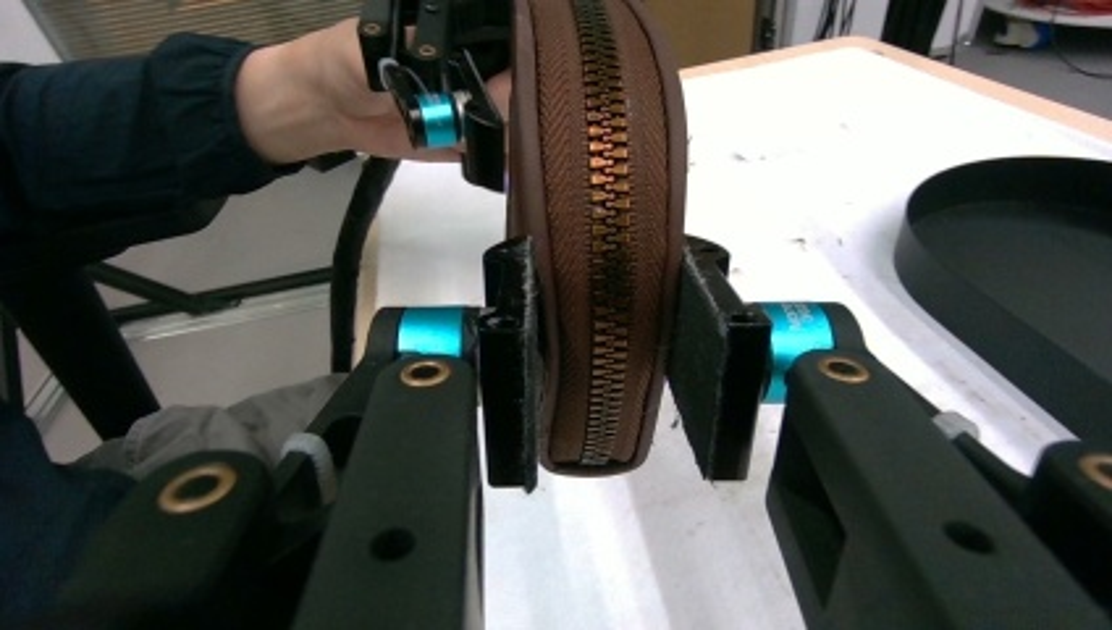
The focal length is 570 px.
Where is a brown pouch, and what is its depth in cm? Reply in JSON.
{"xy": [596, 103], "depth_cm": 9.4}
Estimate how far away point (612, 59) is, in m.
0.096
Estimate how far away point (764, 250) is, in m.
0.341
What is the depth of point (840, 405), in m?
0.069
